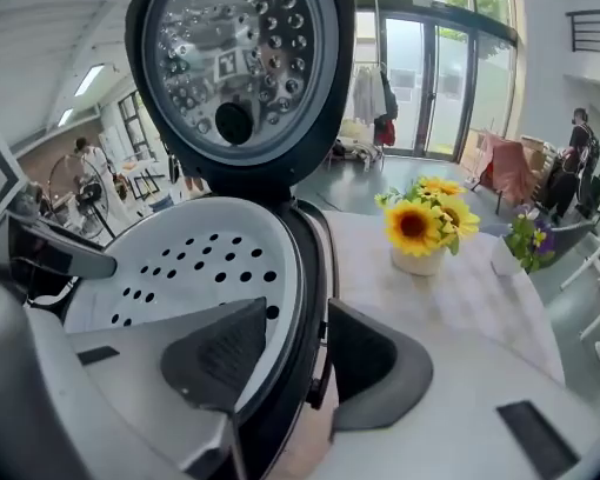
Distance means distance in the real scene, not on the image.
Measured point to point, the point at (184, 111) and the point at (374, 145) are 319 centimeters apart.
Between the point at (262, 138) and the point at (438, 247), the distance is 28 centimeters.
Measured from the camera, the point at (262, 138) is 13 centimeters away.
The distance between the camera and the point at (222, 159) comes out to 14 centimeters.
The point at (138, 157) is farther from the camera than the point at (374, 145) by 111 centimeters.
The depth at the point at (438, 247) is 23 centimeters.
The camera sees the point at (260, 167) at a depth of 14 centimeters.
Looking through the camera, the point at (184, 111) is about 12 centimeters away.
